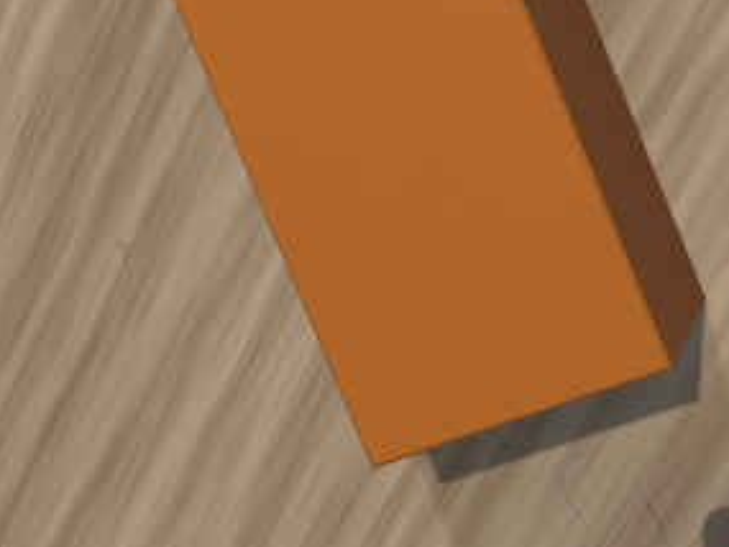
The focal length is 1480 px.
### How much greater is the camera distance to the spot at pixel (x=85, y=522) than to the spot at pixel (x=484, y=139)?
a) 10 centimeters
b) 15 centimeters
a)

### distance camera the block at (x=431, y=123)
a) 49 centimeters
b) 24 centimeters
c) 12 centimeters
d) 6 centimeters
b)

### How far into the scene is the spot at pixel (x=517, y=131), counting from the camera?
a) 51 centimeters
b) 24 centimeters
b)

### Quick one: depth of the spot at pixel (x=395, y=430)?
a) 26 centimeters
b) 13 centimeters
a)

